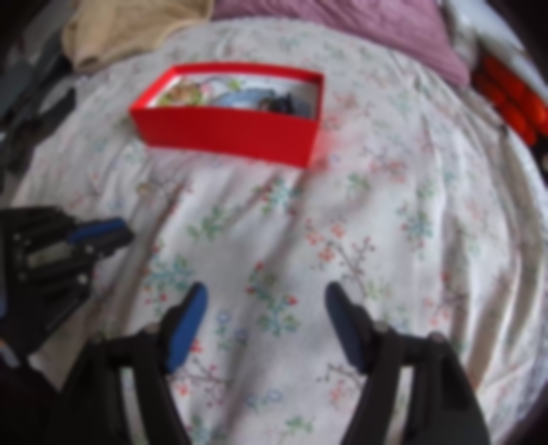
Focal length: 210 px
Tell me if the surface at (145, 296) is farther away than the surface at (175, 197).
no
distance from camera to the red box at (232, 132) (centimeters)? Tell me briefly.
The red box at (232, 132) appears at a camera distance of 16.3 centimeters.
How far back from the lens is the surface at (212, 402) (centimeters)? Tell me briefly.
The z-distance from the camera to the surface at (212, 402) is 10.5 centimeters.
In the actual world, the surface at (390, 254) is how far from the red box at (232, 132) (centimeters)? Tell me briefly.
The Euclidean distance from the surface at (390, 254) to the red box at (232, 132) measures 16.4 centimeters.
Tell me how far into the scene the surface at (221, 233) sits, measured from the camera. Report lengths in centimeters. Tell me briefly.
The camera sees the surface at (221, 233) at a depth of 15.8 centimeters.
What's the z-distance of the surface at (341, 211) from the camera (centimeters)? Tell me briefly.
From where the picture was taken, the surface at (341, 211) is about 16.1 centimeters away.
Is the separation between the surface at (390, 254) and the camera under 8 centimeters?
no
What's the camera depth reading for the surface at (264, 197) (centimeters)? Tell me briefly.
The camera is separated from the surface at (264, 197) by 16.9 centimeters.
